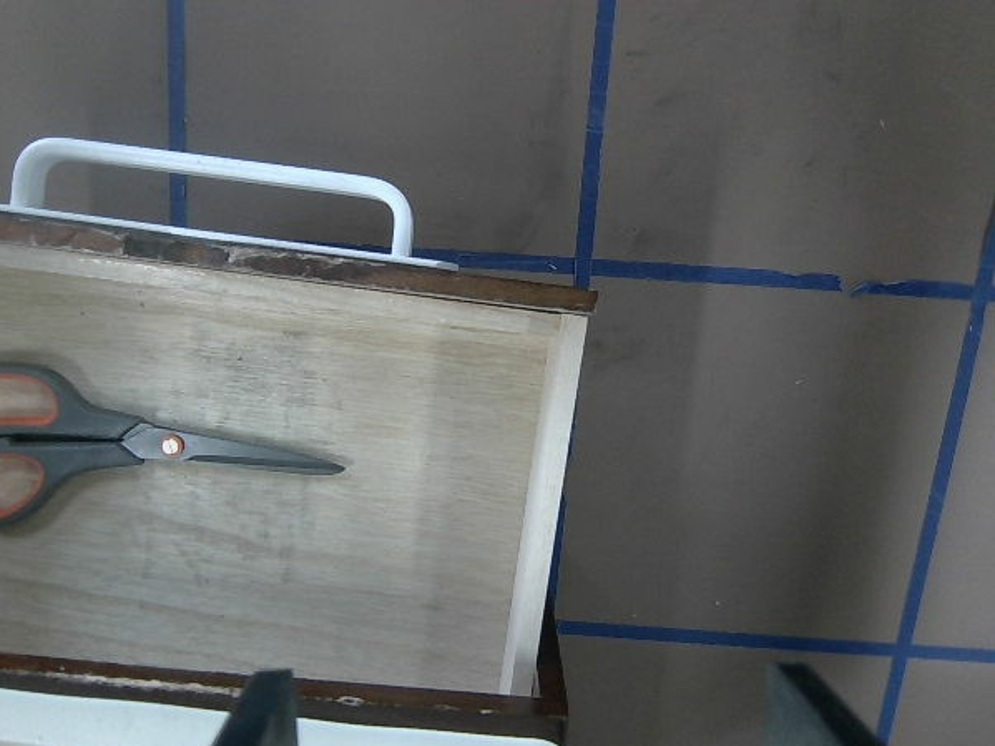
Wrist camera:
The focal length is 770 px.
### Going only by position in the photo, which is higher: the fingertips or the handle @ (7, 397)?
the handle @ (7, 397)

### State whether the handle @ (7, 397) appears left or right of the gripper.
left

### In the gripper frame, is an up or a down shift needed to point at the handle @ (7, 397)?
up

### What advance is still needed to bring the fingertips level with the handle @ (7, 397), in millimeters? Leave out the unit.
196

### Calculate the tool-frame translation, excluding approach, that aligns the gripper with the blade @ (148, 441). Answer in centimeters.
left: 15.9, up: 2.1

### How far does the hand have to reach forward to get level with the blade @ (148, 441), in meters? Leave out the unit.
0.197

